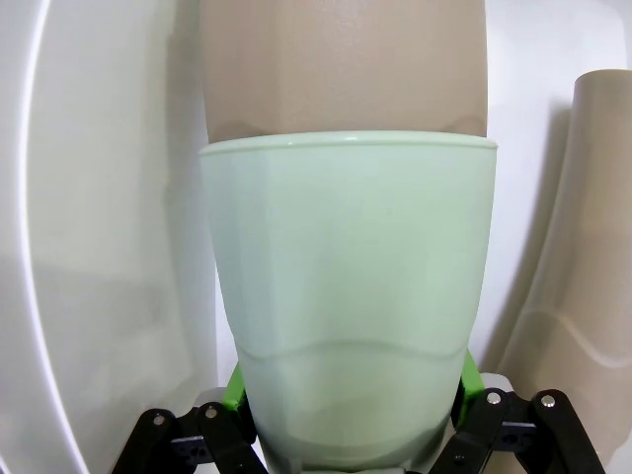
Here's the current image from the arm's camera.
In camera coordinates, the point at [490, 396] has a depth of 9.2 cm.
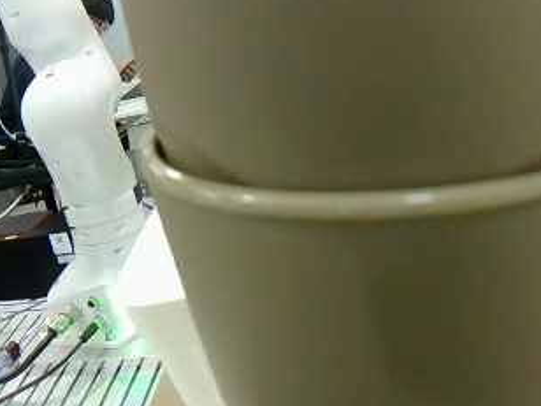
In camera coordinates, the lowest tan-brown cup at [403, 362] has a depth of 7.1 cm.
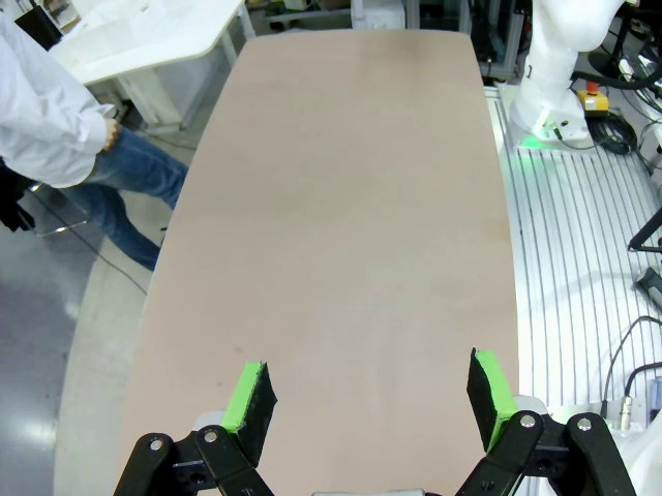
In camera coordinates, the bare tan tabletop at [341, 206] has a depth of 62.9 cm.
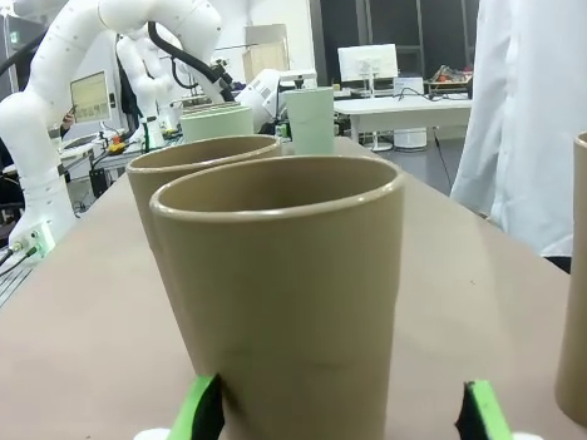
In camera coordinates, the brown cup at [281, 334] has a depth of 12.4 cm.
